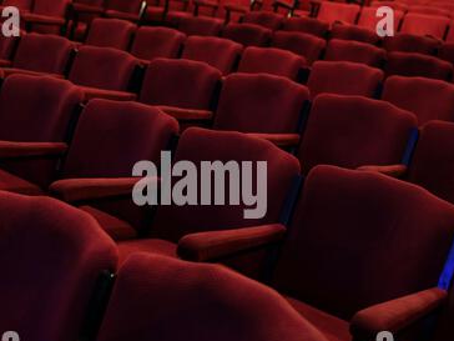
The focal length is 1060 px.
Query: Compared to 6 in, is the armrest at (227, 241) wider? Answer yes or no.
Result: No
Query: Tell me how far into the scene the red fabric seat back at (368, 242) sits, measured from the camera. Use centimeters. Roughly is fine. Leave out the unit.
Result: 271
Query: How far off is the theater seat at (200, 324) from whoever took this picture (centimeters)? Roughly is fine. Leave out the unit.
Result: 212
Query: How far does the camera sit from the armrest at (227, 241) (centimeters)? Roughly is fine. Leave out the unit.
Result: 264
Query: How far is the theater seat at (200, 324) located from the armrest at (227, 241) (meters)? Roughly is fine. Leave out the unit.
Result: 0.55
